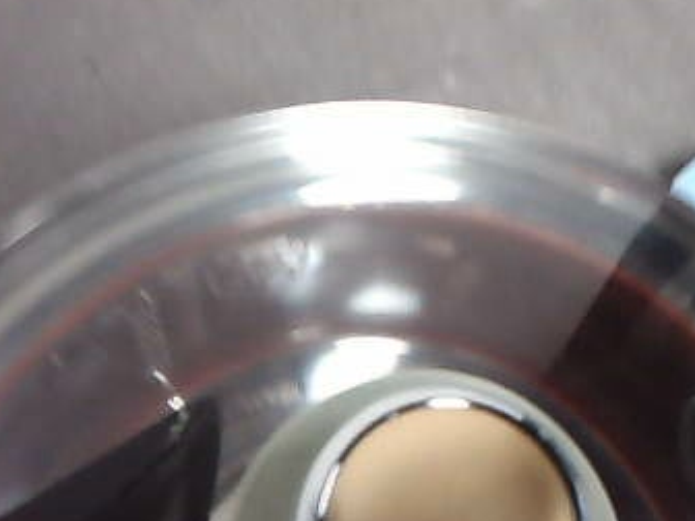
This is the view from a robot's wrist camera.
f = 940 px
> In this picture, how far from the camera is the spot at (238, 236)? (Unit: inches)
Roughly 10.0 inches
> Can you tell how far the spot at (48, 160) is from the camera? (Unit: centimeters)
Roughly 40.1 centimeters
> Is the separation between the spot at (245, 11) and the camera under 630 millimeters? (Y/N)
Y
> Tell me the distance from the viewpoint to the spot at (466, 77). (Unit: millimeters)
Roughly 438 millimeters
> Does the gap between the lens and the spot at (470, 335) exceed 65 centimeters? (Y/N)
N
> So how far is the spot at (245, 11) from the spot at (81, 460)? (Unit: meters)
Roughly 0.260 meters
